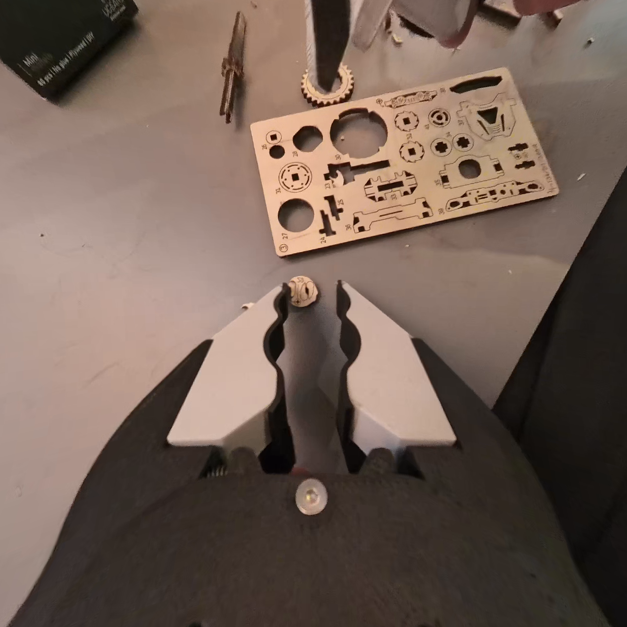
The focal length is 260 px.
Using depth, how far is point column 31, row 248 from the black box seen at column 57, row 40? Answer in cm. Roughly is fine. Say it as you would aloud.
Fourteen centimetres.

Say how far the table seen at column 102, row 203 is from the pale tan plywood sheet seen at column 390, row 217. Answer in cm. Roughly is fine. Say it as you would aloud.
Nineteen centimetres.

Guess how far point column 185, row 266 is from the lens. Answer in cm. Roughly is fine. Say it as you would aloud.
Sixteen centimetres.

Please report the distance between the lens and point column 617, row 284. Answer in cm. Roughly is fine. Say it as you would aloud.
Fourteen centimetres.

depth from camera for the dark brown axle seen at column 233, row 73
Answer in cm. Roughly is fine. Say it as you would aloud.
Seventeen centimetres.

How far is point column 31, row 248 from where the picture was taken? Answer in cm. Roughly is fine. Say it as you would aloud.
Seventeen centimetres.

